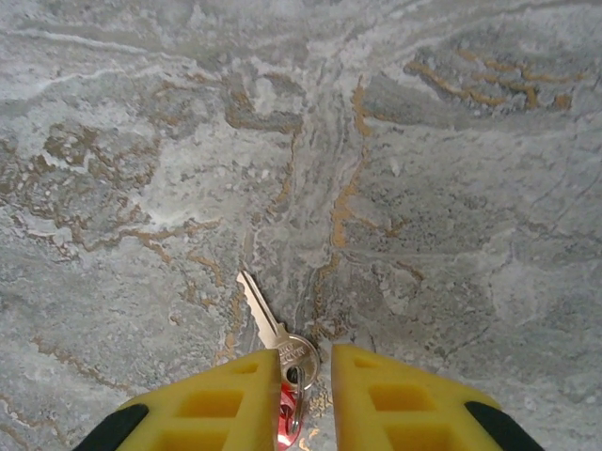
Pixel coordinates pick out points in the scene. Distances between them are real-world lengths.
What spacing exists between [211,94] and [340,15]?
0.05m

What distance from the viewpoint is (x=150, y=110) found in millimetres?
122

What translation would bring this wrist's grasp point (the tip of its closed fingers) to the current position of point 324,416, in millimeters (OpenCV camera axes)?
(5, 22, 16)

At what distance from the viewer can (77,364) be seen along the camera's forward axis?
0.13 meters

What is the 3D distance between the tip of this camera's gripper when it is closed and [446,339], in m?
0.04

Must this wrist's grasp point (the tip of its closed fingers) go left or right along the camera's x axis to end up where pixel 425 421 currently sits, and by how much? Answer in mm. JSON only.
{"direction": "right", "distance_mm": 19}

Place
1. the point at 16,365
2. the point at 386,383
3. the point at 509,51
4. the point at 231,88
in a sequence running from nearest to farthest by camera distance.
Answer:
the point at 386,383
the point at 509,51
the point at 231,88
the point at 16,365

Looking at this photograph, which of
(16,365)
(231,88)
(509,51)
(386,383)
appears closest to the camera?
(386,383)

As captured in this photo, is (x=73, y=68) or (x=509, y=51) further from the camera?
(x=73, y=68)

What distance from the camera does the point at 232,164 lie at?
11.5cm

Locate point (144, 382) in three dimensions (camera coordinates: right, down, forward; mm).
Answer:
(-55, 55, 127)

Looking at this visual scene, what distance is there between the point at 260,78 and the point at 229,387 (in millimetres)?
86

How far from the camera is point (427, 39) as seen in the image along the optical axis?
3.85 inches

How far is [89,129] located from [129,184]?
0.03 m

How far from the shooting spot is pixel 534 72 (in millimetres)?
91

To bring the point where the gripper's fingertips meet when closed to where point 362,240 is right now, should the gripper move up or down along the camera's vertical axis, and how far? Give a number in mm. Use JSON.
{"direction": "up", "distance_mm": 31}

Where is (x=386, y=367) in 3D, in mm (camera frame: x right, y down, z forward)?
(18, 30, 78)

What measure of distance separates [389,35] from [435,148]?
3.4 cm

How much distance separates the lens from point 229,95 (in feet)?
0.38

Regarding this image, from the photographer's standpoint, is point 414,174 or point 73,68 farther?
point 73,68

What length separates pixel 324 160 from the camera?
107mm

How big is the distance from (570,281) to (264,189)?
3.34 inches

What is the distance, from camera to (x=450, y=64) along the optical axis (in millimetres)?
97

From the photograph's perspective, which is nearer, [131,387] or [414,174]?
[414,174]

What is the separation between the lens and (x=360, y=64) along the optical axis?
103mm

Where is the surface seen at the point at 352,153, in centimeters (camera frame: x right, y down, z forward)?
(1.4, -2.1, 10.4)

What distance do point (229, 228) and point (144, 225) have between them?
3.2cm
